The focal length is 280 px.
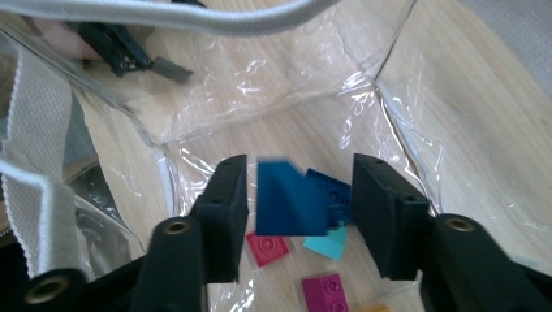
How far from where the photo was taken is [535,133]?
27.2 centimetres

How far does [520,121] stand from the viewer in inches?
10.85

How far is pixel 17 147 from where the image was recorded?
12.5 cm

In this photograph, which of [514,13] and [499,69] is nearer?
[514,13]

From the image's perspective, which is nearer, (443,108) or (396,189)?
(396,189)

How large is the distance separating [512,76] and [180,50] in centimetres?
35.6

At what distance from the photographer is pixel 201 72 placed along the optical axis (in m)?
0.32

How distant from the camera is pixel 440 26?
30.7cm

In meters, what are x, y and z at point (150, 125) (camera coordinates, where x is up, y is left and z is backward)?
(0.033, 0.134, -0.303)

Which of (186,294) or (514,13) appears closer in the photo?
(186,294)

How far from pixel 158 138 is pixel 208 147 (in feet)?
0.18

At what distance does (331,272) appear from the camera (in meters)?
0.26

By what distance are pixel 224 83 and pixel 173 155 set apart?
9.4cm

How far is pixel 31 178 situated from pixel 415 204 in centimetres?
10.2

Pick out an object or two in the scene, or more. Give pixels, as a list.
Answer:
- blurred dark blue brick (287,198)

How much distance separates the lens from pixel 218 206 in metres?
0.07

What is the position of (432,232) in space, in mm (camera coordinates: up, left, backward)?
(-18, -38, -68)

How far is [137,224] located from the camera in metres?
0.28
